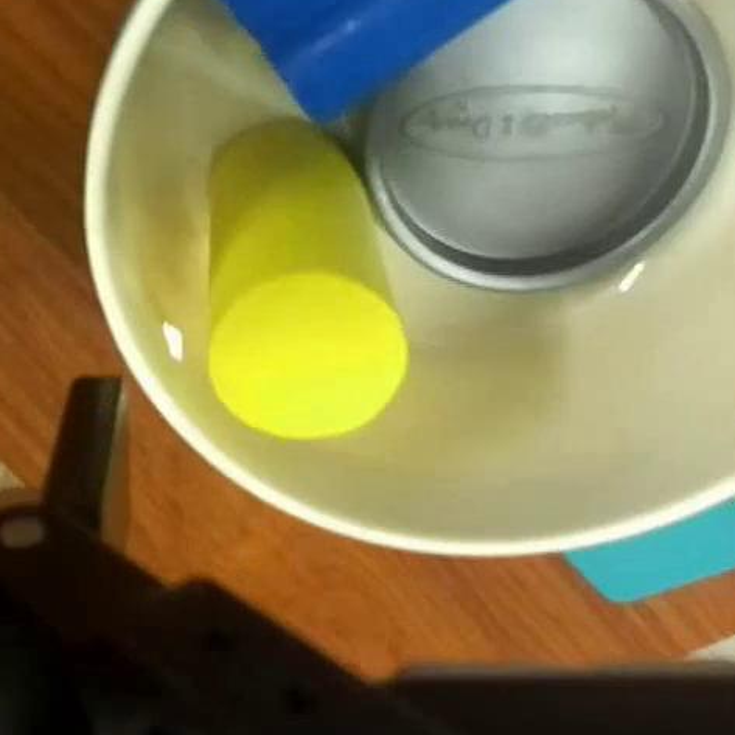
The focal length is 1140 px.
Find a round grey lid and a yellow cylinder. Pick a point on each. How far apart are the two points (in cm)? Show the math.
Round grey lid: at (543, 137), depth ≈ 21.3 cm
Yellow cylinder: at (308, 350), depth ≈ 16.6 cm
Gap across the image ≈ 6.0 cm
Depth gap = 21.3 − 16.6 = 4.7 cm
Total distance = √(gap across the image² + depth gap²) = √(6.0² + 4.7²) = 7.6 cm
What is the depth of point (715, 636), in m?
0.29
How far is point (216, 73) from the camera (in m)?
0.21
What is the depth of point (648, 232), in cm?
21.5
